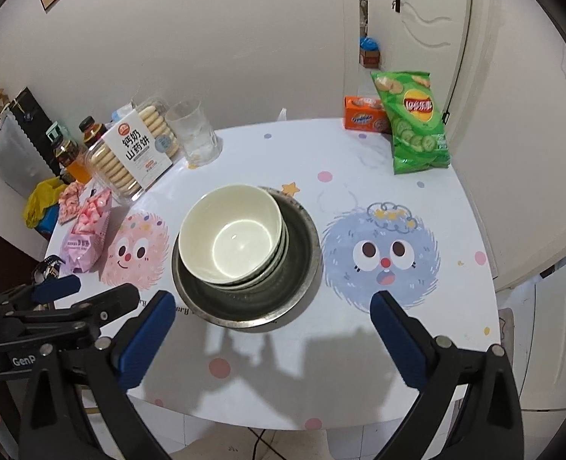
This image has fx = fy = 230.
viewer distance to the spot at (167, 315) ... 9.6 cm.
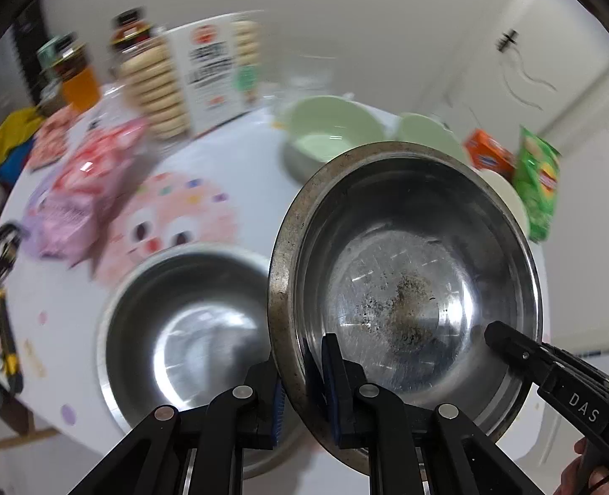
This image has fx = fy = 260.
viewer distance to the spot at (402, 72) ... 76.3 cm.
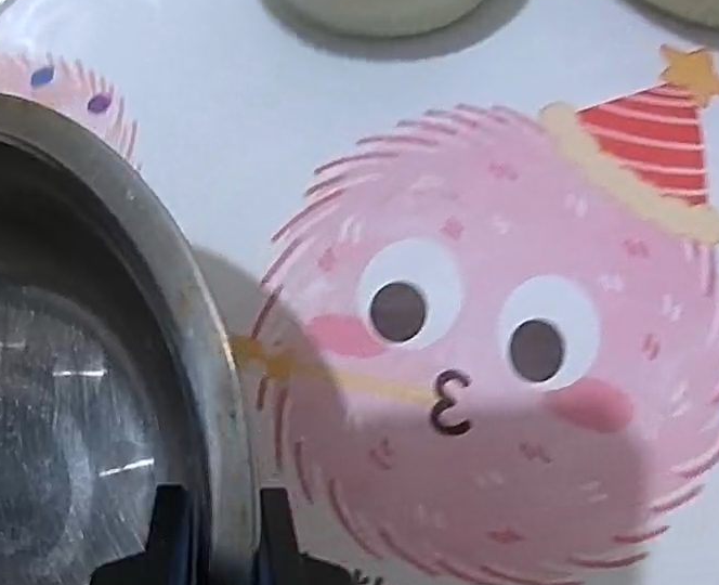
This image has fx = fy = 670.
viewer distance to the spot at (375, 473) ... 19.7 cm.
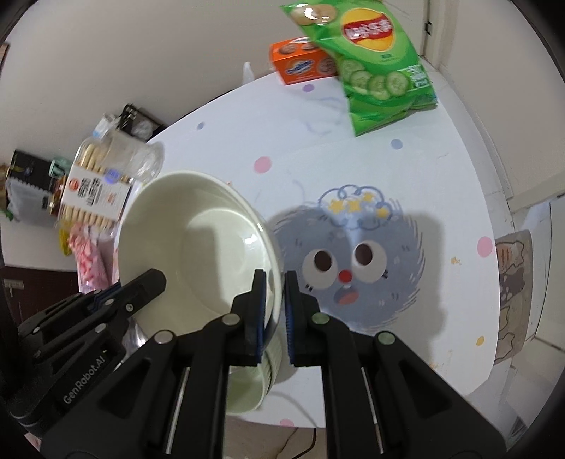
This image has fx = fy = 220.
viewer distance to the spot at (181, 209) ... 13.9 cm.
